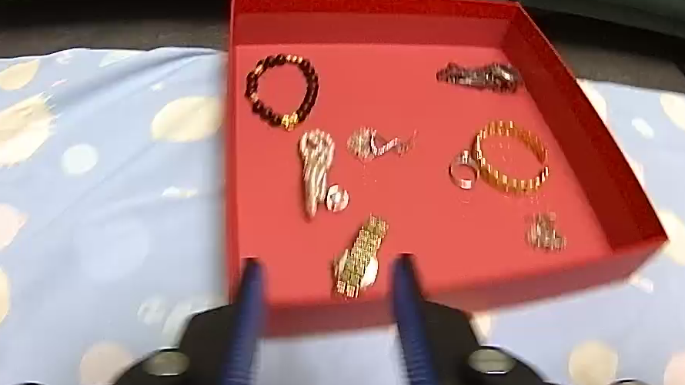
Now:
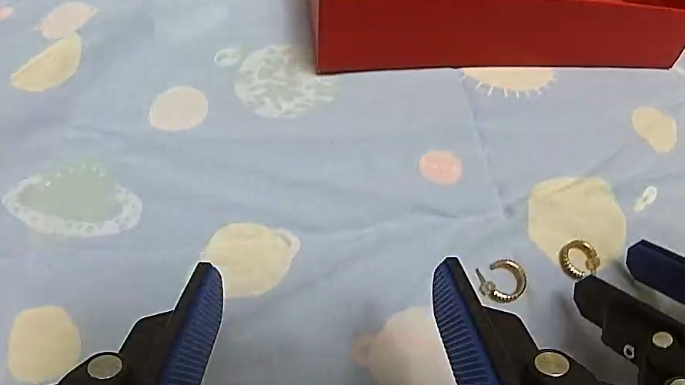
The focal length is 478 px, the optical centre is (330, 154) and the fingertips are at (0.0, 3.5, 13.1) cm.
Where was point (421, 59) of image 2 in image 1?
[349, 321]
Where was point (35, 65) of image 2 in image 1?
out of view
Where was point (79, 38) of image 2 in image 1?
[6, 277]
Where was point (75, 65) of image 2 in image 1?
[4, 310]
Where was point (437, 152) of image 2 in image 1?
out of view
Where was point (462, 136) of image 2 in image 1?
out of view
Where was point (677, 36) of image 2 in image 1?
[636, 258]
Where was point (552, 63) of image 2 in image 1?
[493, 305]
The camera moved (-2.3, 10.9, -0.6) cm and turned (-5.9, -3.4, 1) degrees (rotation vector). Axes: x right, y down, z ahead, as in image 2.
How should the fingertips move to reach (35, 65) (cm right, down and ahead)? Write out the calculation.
Match in image 1: out of view, so can't triangulate
Depth ≈ 21.7 cm
Right of the camera ≈ -15.7 cm
Down from the camera ≈ -4.7 cm
From the fingertips = (right, down, depth) − fingertips = (-15.7, -4.7, 21.7) − (0.0, 3.5, 13.1) = (-15.7, -8.2, 8.6) cm
Is that point where the fingertips would close? no
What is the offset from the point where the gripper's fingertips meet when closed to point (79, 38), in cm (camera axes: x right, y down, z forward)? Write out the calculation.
Match in image 1: (6, 277)
Lens distortion: too large to triangulate
Depth ≈ 22.9 cm
Right of the camera ≈ -13.6 cm
Down from the camera ≈ -6.3 cm
From the fingertips = (right, down, depth) − fingertips = (-13.6, -6.3, 22.9) − (0.0, 3.5, 13.1) = (-13.6, -9.8, 9.8) cm
Is that point where the fingertips would close? no
